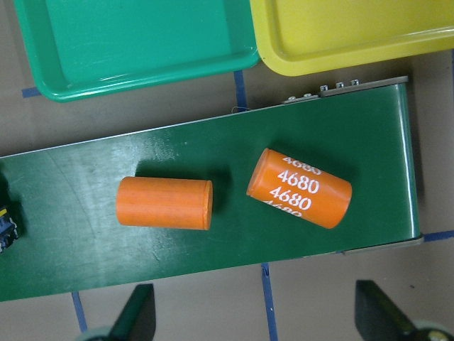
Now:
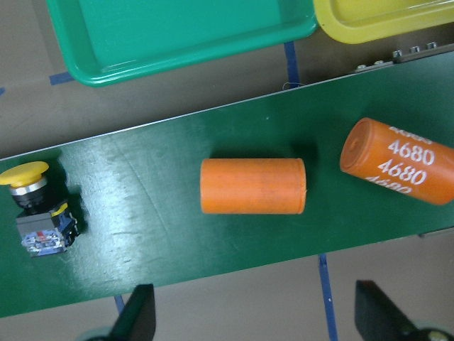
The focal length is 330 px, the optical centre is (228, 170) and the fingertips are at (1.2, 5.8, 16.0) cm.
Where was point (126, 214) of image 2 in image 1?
[61, 222]
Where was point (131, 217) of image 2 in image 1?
[65, 224]
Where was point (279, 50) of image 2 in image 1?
[230, 77]
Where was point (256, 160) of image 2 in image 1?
[170, 180]
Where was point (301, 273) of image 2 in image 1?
[244, 282]
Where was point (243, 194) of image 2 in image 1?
[153, 210]
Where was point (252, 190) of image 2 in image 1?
[160, 207]
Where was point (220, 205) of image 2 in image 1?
[132, 219]
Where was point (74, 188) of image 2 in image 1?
[15, 196]
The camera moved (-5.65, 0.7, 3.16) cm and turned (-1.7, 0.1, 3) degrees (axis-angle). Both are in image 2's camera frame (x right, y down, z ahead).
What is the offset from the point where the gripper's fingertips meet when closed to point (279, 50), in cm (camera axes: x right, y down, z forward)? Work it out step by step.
In image 1: (230, 77)
Lens distortion: small
With the camera's turn undone = (230, 77) rotated by (1.7, -0.1, -3) degrees = (224, 66)
Disparity in x = 224 − 279 = -55 px
Pixels from centre = 224 − 228 = -4 px
Depth = (focal length × move right − pixels from centre × move ahead) ÷ disparity = (330 × (-5.65) − (-4) × 3.16) ÷ (-55) = (-1864.5 − (-12.64)) ÷ (-55) = -1851.86 ÷ (-55) = 33.7 cm
Right of the camera = (x − centre x) × depth ÷ focal length = (279 − 228) × 33.7 ÷ 330 = 5.2 cm
Down from the camera = (y − centre y) × depth ÷ focal length = (50 − 170) × 33.7 ÷ 330 = -12.3 cm
From the fingertips = (right, down, depth) − fingertips = (5.2, -12.3, 33.7) − (1.2, 5.8, 16.0) = (4.0, -18.1, 17.7) cm
Would the fingertips close on that exact spot? no
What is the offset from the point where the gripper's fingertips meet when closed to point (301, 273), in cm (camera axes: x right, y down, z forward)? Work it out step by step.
In image 1: (244, 282)
Lens distortion: small
With the camera's turn undone = (244, 282) rotated by (1.7, -0.1, -3) degrees = (249, 270)
Disparity in x = 249 − 301 = -52 px
Pixels from centre = 249 − 228 = 21 px
Depth = (focal length × move right − pixels from centre × move ahead) ÷ disparity = (330 × (-5.65) − 21 × 3.16) ÷ (-52) = (-1864.5 − 66.36) ÷ (-52) = -1930.86 ÷ (-52) = 37.1 cm
Right of the camera = (x − centre x) × depth ÷ focal length = (301 − 228) × 37.1 ÷ 330 = 8.2 cm
Down from the camera = (y − centre y) × depth ÷ focal length = (273 − 170) × 37.1 ÷ 330 = 11.6 cm
From the fingertips = (right, down, depth) − fingertips = (8.2, 11.6, 37.1) − (1.2, 5.8, 16.0) = (7.0, 5.8, 21.1) cm
Would the fingertips close on that exact spot? no
